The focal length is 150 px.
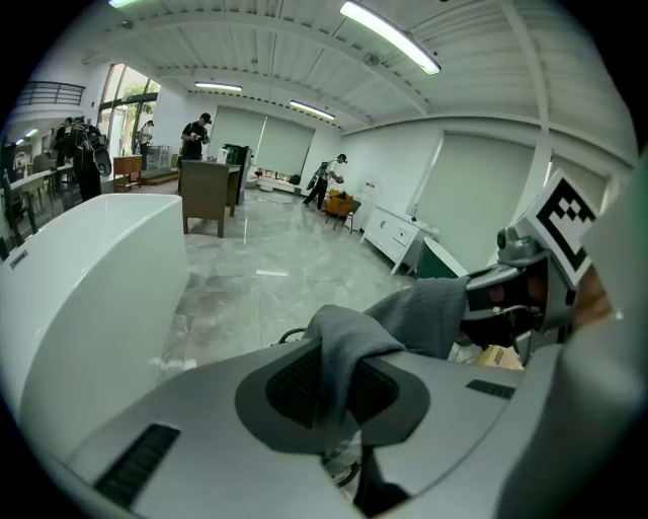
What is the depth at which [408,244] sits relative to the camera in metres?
1.975

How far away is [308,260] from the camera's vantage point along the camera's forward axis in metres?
1.666

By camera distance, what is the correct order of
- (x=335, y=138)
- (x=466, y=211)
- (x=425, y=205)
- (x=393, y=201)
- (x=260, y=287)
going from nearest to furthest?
(x=260, y=287) < (x=466, y=211) < (x=425, y=205) < (x=393, y=201) < (x=335, y=138)

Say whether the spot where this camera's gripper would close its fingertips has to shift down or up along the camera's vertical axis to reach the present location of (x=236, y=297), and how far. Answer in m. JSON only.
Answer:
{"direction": "down", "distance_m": 0.192}

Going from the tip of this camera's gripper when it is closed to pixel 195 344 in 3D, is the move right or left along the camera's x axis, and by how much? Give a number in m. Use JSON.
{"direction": "left", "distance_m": 0.653}

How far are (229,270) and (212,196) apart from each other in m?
0.766

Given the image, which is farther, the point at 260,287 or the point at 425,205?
the point at 425,205

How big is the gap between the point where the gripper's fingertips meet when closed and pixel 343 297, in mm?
1240

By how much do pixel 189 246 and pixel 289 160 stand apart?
4.491 m

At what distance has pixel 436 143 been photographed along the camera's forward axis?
1.919 metres

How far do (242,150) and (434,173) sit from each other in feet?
10.785

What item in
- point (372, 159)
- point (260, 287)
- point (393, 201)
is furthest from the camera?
point (372, 159)

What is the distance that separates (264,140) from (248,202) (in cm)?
266.9

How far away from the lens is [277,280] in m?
1.210

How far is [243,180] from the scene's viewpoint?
241.3 centimetres

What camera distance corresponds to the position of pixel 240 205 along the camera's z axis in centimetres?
254.1

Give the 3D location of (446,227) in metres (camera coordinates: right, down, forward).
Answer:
(1.849, -0.509, 2.005)

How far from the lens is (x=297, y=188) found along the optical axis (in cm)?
524.6

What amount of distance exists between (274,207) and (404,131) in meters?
3.251

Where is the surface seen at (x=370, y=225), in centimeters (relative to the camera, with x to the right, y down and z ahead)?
(77.8, -62.7, 266.5)

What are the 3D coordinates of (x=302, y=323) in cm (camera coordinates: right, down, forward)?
(-15.7, 40.7, 93.2)

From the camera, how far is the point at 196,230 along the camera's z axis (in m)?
1.377

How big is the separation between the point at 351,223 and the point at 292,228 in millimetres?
1475

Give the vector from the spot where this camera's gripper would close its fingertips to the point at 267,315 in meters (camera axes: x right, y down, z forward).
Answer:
(-0.375, 0.292, 0.779)

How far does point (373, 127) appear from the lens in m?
3.139

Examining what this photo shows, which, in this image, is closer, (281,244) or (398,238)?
(281,244)

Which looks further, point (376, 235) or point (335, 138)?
point (335, 138)
